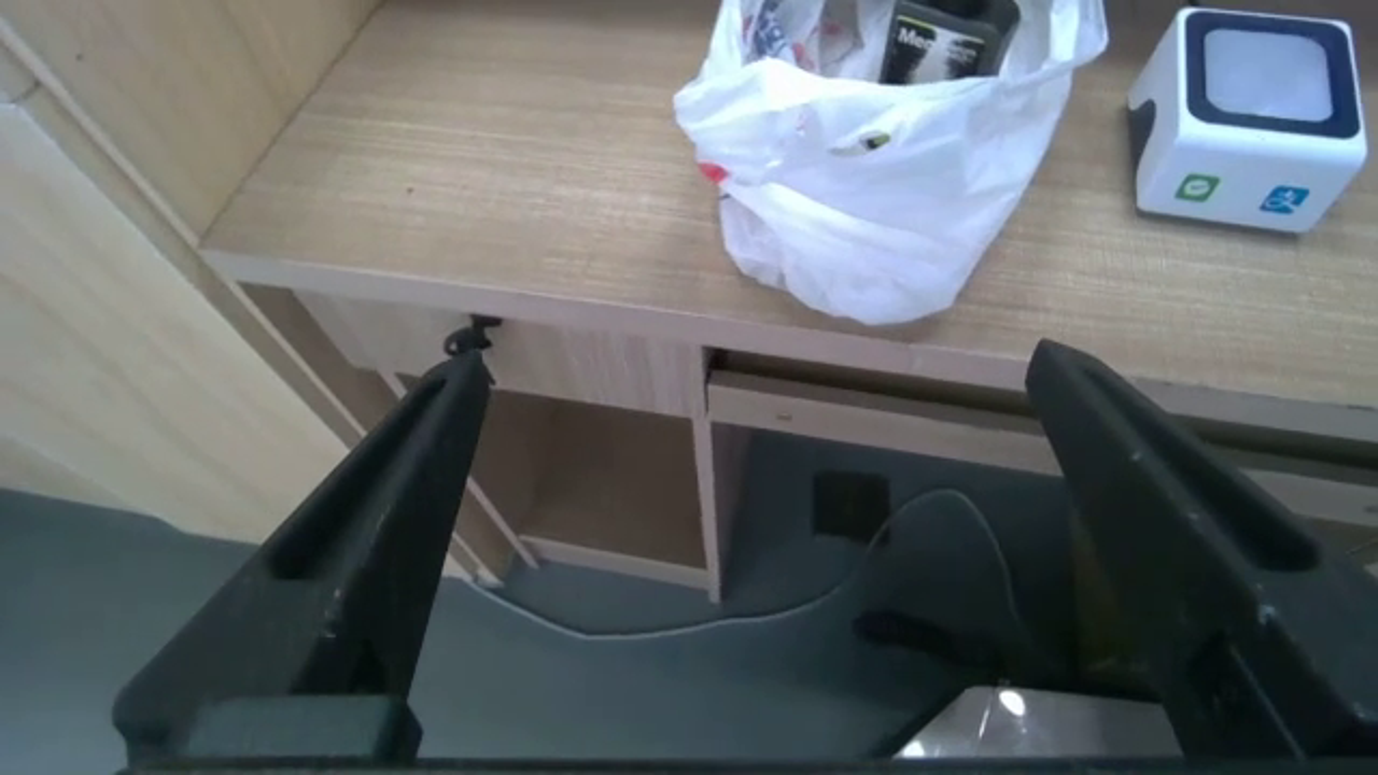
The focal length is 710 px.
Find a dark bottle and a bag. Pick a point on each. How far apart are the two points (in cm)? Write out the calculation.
Dark bottle: pixel (950, 33), depth ~ 35.1 cm
Bag: pixel (873, 173), depth ~ 28.1 cm
Offset in the image plane ~ 11.1 cm
Depth offset = 35.1 - 28.1 = 7.0 cm
Straight-line distance = sqrt(offset in the image plane**2 + depth offset**2) = sqrt(11.1**2 + 7.0**2) = 13.1 cm
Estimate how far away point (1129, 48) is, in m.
0.489
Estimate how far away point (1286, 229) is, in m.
0.381
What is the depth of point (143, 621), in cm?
98.6
